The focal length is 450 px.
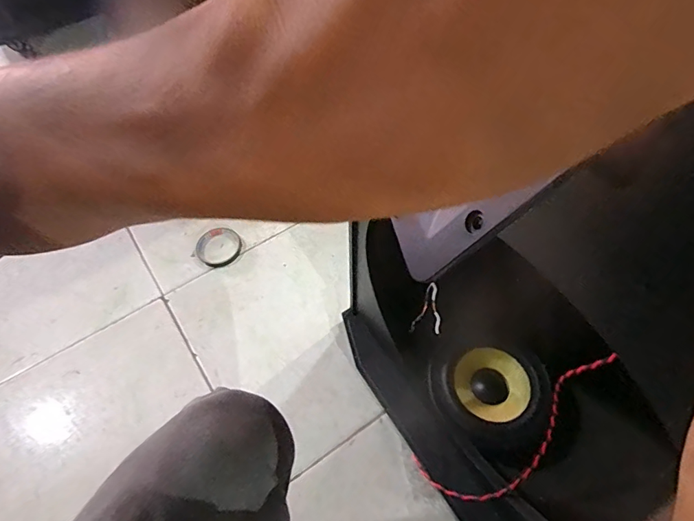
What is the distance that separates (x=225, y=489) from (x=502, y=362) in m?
0.452

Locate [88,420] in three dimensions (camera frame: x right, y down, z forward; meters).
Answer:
(-0.400, 0.247, 0.698)

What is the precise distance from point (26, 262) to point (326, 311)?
531 millimetres

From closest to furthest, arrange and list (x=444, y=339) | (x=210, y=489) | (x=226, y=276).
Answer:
(x=210, y=489), (x=444, y=339), (x=226, y=276)

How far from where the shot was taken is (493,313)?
0.657m

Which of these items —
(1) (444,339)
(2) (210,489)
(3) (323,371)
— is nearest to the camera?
(2) (210,489)

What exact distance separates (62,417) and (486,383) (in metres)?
0.648

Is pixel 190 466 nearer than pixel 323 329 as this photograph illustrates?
Yes

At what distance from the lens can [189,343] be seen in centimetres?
77.4

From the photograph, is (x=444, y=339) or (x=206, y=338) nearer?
(x=444, y=339)

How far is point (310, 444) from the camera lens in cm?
69.0

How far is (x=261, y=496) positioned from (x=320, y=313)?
0.487 m

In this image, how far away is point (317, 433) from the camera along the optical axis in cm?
69.9

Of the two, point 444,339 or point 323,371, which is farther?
point 323,371

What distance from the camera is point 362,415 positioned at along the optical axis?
0.717 m

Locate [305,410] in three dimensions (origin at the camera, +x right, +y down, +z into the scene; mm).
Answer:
(-66, 239, 718)

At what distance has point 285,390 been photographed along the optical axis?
28.90 inches

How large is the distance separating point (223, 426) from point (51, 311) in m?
0.622

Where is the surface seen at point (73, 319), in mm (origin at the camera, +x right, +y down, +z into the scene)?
(-479, 103, 788)

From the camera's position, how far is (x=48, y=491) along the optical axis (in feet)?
2.153

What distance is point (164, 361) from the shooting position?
29.36 inches

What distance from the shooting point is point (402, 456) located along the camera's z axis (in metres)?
0.679

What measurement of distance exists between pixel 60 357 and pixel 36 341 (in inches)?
2.01
